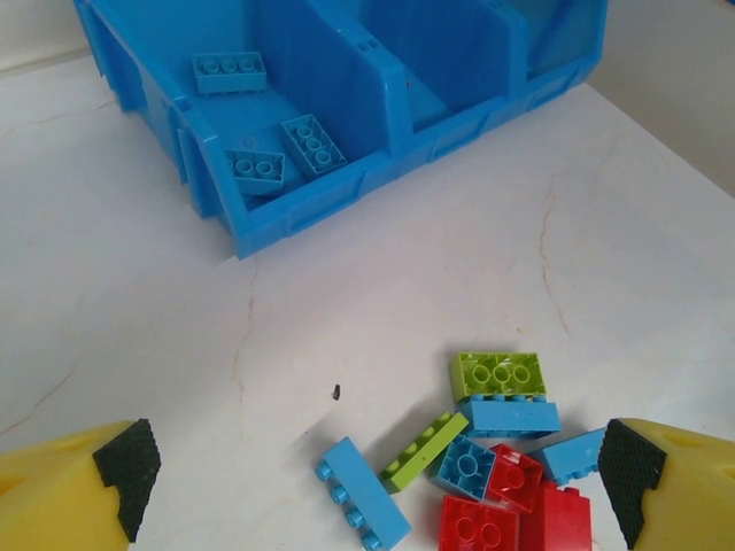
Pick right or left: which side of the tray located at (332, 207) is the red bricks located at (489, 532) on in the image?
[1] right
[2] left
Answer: [1]
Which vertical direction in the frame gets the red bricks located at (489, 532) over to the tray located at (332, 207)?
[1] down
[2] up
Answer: [2]
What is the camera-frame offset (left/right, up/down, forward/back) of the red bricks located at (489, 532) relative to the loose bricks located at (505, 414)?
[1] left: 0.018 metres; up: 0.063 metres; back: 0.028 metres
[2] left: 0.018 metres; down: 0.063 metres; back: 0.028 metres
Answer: [2]
